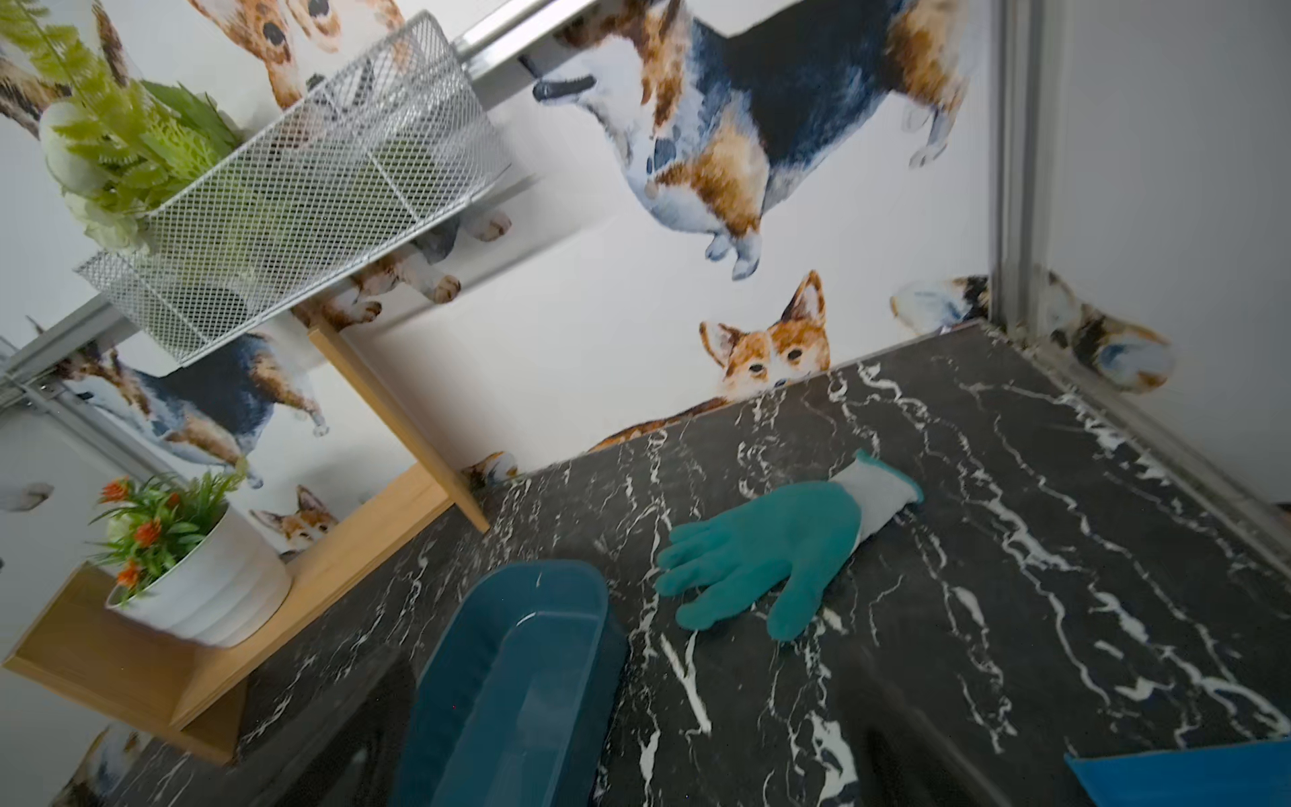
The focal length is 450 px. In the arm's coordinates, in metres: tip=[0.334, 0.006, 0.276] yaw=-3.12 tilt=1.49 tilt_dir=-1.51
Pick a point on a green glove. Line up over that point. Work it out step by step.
Green glove: at (767, 552)
Spot straight below the gripper: below the image
Offset right in the image: about 0.025 m
Offset up in the image: about 0.211 m
Image right, in the arm's axes = (cos(yaw), sin(yaw)) = (cos(-3.12), sin(-3.12)) = (-1.000, -0.022)
Image up, in the arm's axes = (-sin(yaw), cos(yaw)) = (0.022, -1.000)
Move = offset right * image right + offset up * image up = 0.025 * (-1.000, -0.022) + 0.211 * (0.022, -1.000) = (-0.020, -0.212) m
Goal = tip + move = (0.334, 0.006) + (-0.020, -0.212) = (0.314, -0.206) m
Length of the move = sqrt((-0.020)^2 + (-0.212)^2) = 0.213 m
Lined up before moving (within 0.02 m)? 0.213 >= 0.02, so no
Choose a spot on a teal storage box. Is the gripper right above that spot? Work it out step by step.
Teal storage box: at (504, 693)
Spot straight below the gripper: below the image
Offset right in the image: about -0.238 m
Offset up in the image: about 0.170 m
Image right, in the arm's axes = (cos(yaw), sin(yaw)) = (cos(-3.12), sin(-3.12)) = (-1.000, -0.022)
Image up, in the arm's axes = (-sin(yaw), cos(yaw)) = (0.022, -1.000)
Move = offset right * image right + offset up * image up = -0.238 * (-1.000, -0.022) + 0.170 * (0.022, -1.000) = (0.242, -0.165) m
Goal = tip + move = (0.334, 0.006) + (0.242, -0.165) = (0.576, -0.159) m
Length of the move = sqrt(0.242^2 + (-0.165)^2) = 0.293 m
Lined up (within 0.02 m)? 0.293 >= 0.02, so no
